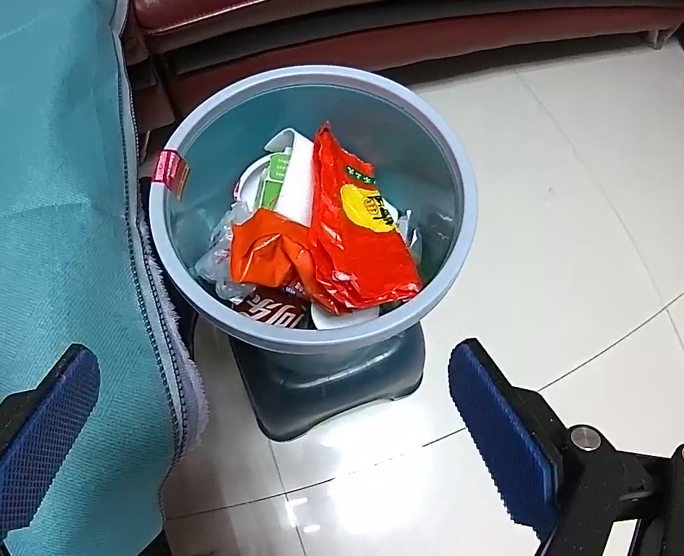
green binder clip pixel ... green binder clip not visible
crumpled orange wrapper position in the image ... x=267, y=254
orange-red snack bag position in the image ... x=358, y=229
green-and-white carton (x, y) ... x=276, y=177
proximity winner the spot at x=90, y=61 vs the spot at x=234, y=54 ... the spot at x=90, y=61
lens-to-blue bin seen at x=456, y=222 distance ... 312 mm
